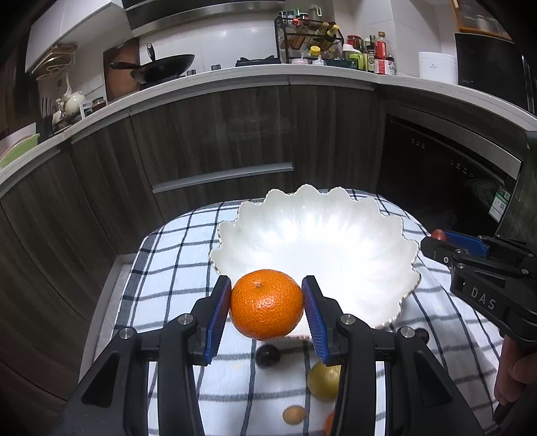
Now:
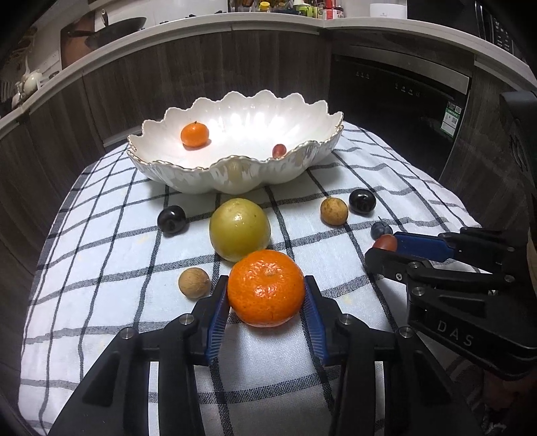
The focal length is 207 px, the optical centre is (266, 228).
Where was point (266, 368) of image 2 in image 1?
out of view
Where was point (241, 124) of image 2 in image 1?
[314, 224]
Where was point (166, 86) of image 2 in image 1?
[221, 140]
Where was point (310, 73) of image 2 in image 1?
[364, 134]
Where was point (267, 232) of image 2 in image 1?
hidden
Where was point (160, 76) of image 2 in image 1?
[215, 129]
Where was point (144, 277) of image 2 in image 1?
[245, 402]
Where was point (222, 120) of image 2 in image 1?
[295, 218]
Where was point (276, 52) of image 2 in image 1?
[332, 111]
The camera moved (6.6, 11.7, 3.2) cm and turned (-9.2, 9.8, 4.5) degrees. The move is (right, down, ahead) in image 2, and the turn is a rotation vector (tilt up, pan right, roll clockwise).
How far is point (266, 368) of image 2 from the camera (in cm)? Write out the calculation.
Same point in image 1: out of view, so can't triangulate
Estimated depth ≈ 10.5 cm
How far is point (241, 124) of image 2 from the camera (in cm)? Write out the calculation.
Same point in image 1: (314, 224)
Lens distortion: too large to triangulate
Estimated depth ≈ 33.8 cm
